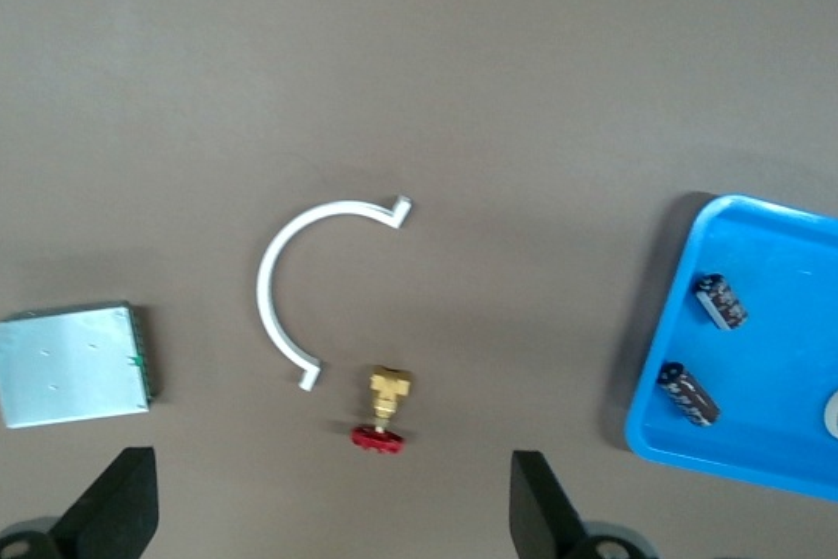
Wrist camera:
1. What distance along the pointing axis separates the jaws from the white curved clip?
37.3cm.
2. Please state the horizontal and vertical adjustment that aligns the gripper's axis with the white curved clip.
Right by 1.5cm and up by 6.6cm.
